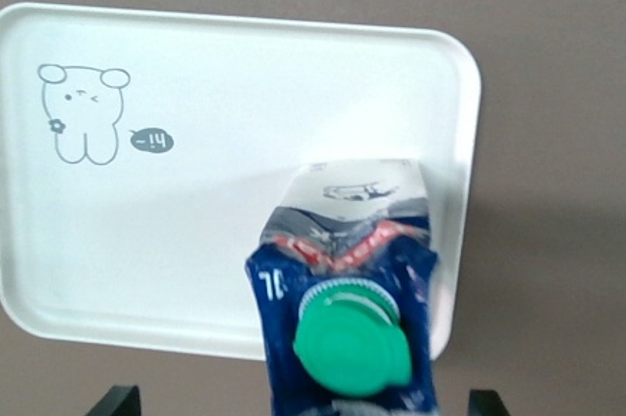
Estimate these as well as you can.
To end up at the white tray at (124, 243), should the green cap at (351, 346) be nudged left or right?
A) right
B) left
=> B
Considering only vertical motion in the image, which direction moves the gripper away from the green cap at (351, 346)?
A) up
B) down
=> B
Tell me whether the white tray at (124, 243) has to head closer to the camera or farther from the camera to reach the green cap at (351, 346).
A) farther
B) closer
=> B
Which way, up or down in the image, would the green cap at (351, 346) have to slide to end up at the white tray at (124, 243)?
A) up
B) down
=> A
